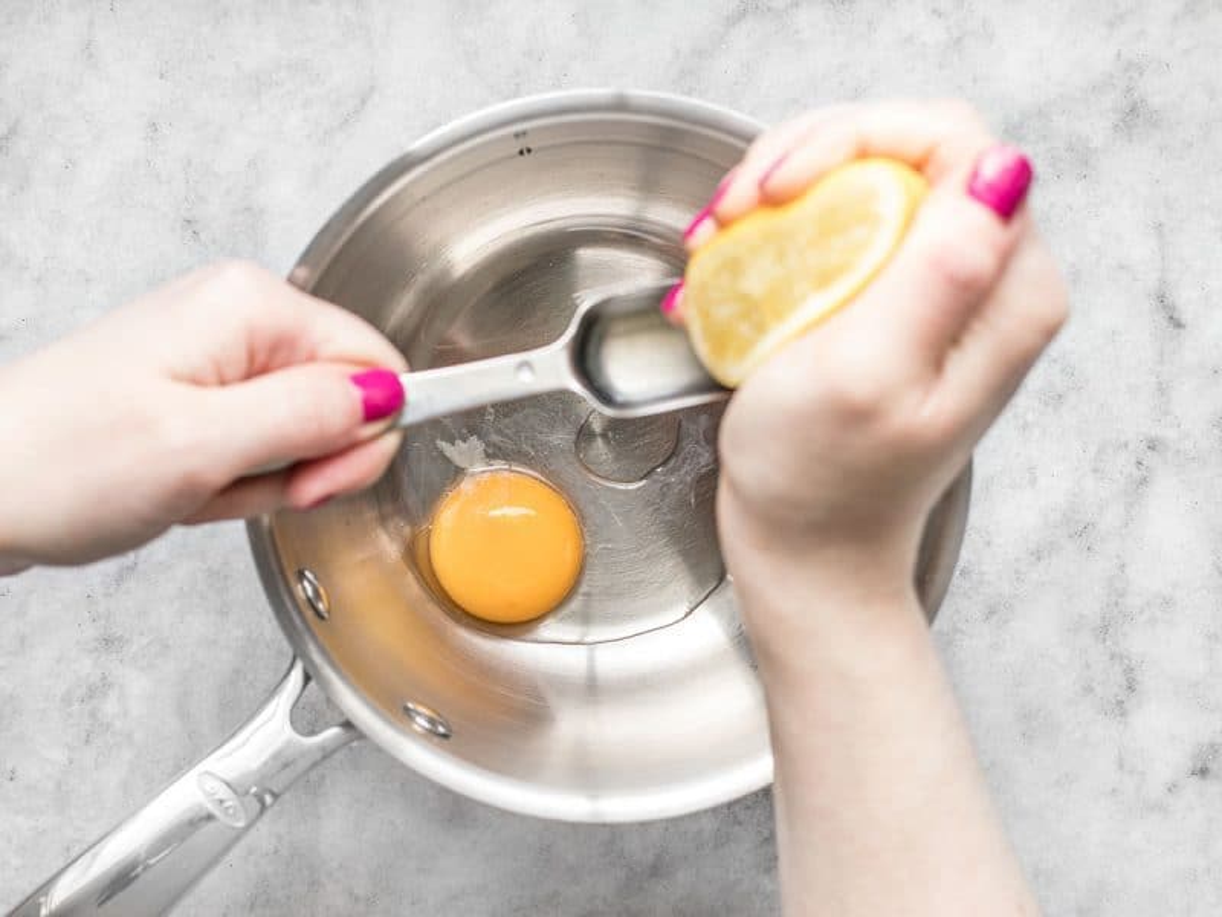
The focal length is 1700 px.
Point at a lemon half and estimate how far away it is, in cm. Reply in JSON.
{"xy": [796, 265], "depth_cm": 37.1}
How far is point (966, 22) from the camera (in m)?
0.511
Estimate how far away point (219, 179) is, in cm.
51.1
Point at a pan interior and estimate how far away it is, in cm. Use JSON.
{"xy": [631, 483], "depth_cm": 51.4}
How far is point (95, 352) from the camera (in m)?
0.375
